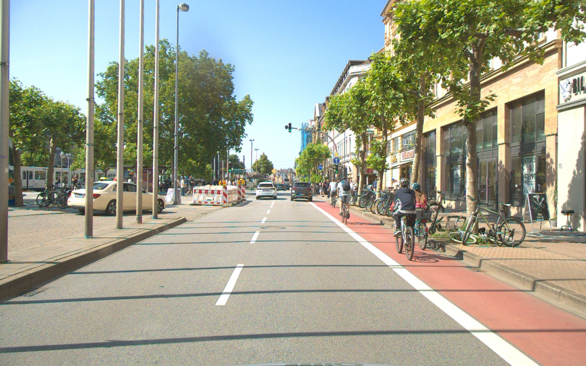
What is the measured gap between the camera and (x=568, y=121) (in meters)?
16.2

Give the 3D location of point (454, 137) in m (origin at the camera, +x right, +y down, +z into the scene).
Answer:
(9.29, -2.40, 29.19)

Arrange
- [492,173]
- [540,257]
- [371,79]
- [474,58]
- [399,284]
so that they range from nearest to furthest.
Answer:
[399,284], [540,257], [474,58], [371,79], [492,173]

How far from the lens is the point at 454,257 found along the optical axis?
34.8 ft

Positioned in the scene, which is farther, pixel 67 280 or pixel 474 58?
pixel 474 58

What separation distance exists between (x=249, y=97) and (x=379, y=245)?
51.9 m

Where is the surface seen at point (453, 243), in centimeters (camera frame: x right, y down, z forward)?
(376, 145, 1188)

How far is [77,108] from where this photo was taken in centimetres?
2809

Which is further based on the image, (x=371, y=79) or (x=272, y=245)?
(x=371, y=79)

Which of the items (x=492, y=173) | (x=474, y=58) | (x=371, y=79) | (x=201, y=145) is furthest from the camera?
(x=201, y=145)

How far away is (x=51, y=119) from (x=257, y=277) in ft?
67.4

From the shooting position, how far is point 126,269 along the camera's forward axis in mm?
8652

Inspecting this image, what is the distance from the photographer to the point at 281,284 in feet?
23.9

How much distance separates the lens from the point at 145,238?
13.1 metres

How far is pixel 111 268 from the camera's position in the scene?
8.78 metres

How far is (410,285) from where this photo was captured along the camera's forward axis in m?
7.50

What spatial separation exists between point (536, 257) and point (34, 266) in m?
9.24

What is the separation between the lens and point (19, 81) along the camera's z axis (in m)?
23.9

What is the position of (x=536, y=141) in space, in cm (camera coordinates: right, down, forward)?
(908, -138, 1877)

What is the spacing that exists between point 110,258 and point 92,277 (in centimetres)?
191

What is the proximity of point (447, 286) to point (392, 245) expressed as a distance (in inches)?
186

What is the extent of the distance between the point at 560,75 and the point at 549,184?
3.60 metres

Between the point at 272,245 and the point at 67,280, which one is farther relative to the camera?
the point at 272,245
